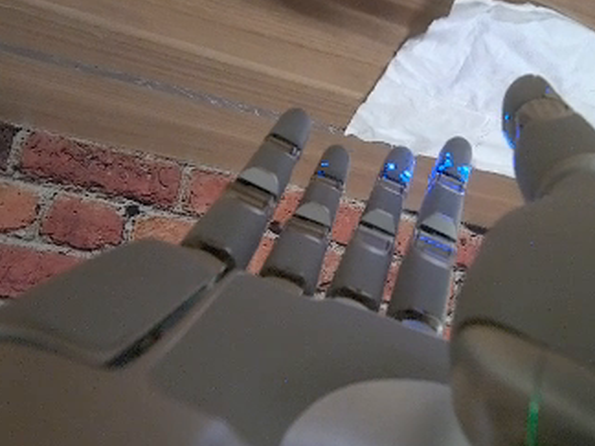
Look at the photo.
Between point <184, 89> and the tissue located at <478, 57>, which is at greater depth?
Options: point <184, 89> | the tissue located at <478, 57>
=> point <184, 89>
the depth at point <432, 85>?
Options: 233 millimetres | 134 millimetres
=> 233 millimetres
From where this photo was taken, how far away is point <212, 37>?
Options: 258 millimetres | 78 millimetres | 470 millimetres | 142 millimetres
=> 258 millimetres
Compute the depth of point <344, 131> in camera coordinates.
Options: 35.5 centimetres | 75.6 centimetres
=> 35.5 centimetres
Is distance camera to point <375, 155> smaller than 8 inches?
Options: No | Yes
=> No
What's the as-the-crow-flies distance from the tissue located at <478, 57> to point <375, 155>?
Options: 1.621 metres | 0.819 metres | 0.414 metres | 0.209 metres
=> 0.209 metres
